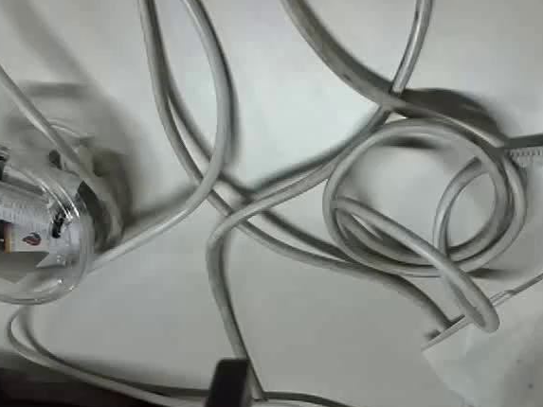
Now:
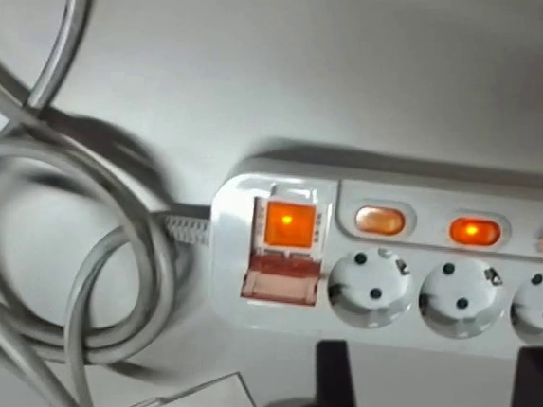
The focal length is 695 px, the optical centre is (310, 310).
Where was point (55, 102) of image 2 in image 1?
[409, 84]
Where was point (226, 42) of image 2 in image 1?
[542, 1]
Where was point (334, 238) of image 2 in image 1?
out of view
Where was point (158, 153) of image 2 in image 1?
[491, 103]
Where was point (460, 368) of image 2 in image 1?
out of view
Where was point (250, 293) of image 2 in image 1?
out of view
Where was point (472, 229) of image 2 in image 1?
out of view
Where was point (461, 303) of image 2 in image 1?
out of view
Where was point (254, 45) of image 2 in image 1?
out of view
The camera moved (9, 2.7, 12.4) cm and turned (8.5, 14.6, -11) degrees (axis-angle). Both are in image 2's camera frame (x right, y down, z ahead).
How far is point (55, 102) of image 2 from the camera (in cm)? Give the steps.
Match in image 1: (409, 84)
Lens distortion: small
Corrected for the turn = (409, 84) rotated by (-8.5, -14.6, 11) degrees = (261, 200)
Shift in x = 261 − 55 = 206 px
Pixels from centre = 261 − 310 = -49 px
Depth = (focal length × move right − pixels from centre × move ahead) ÷ shift = (695 × 9 − (-49) × 12.4) ÷ 206 = (6255 − (-607.6)) ÷ 206 = 6862.6 ÷ 206 = 33.3 cm
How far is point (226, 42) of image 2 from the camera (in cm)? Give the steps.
Match in image 1: (542, 1)
Lens distortion: small
Corrected for the turn = (542, 1) rotated by (-8.5, -14.6, 11) degrees = (390, 159)
Shift in x = 390 − 226 = 164 px
Pixels from centre = 390 − 310 = 80 px
Depth = (focal length × move right − pixels from centre × move ahead) ÷ shift = (695 × 9 − 80 × 12.4) ÷ 164 = (6255 − 992) ÷ 164 = 5263 ÷ 164 = 32.1 cm
